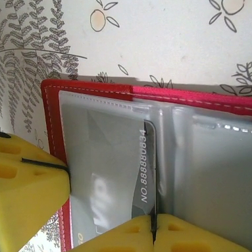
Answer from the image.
Before grasping, in my camera's picture, do I need to go up or down to point straight at the dark credit card located at [145, 170]? -> up
What is the remaining forward travel for the fingers to reach the dark credit card located at [145, 170]? Give it in inches. -> 0.3
